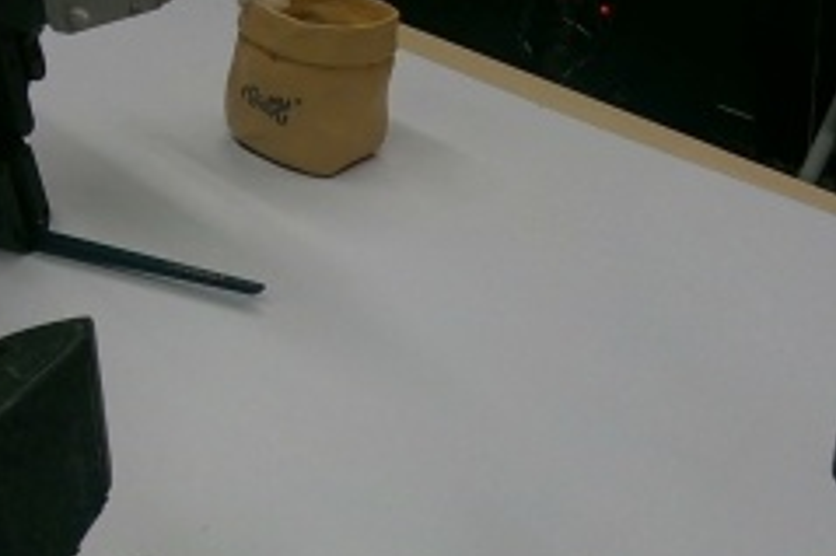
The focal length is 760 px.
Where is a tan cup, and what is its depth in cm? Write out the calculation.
Location: (316, 50)
Endpoints: (233, 67), (386, 86)
Apparent size = sqrt((386 - 233)^2 + (86 - 67)^2) = 154 px
True size: about 7.6 cm
Distance = focal length * true size / apparent size = 760 * 7.6 / 154 = 37.5 cm
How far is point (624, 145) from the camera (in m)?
0.465
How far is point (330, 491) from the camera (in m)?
0.226
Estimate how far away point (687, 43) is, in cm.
188.2
